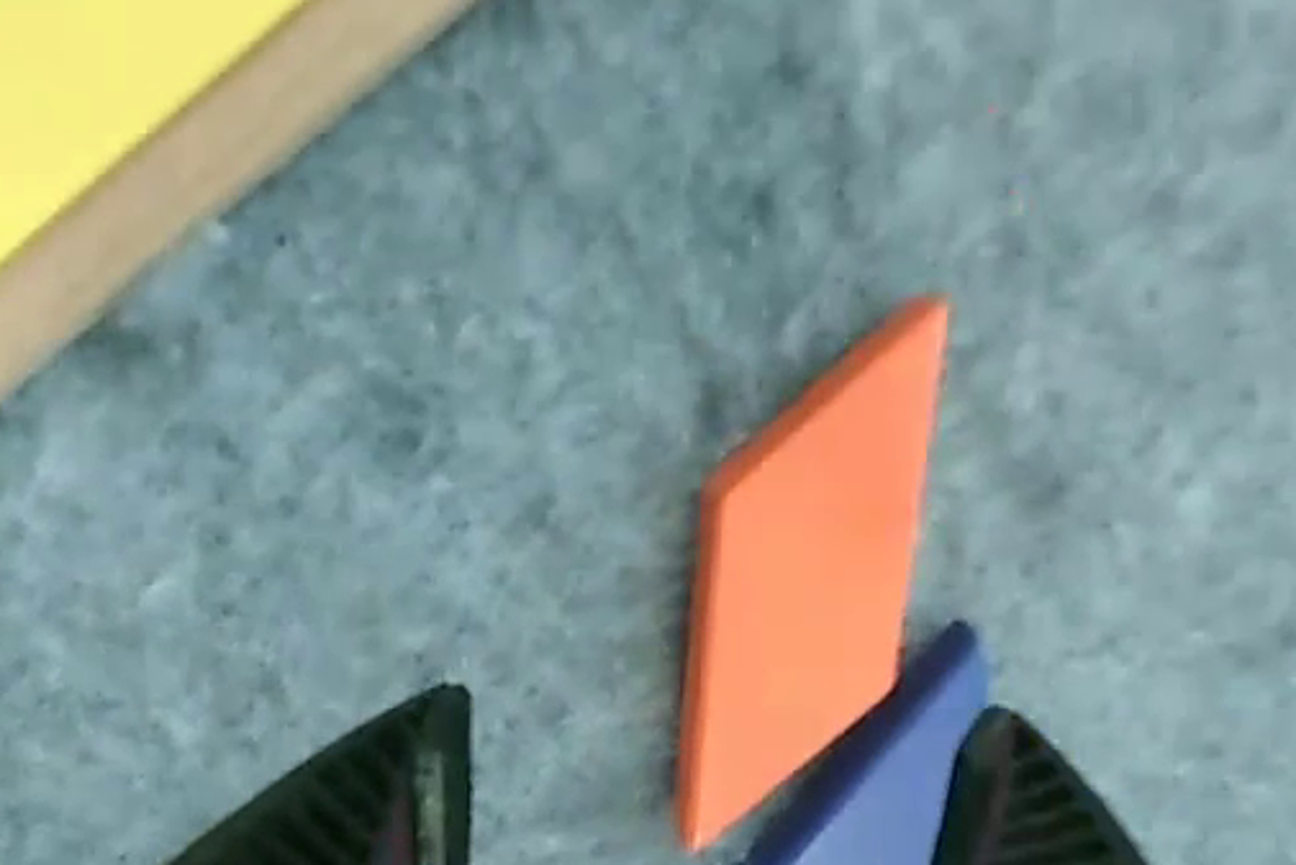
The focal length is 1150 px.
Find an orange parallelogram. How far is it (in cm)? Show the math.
Pixel: (809, 517)
Endpoints: (699, 555), (907, 586)
Apparent size = sqrt((907 - 699)^2 + (586 - 555)^2) = 210 px
Physical size ≈ 2.6 cm
Depth = focal length * physical size / apparent size = 1150 * 2.6 / 210 = 14.2 cm
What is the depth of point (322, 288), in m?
0.136
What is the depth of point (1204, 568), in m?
0.152
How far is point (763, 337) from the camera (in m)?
0.141
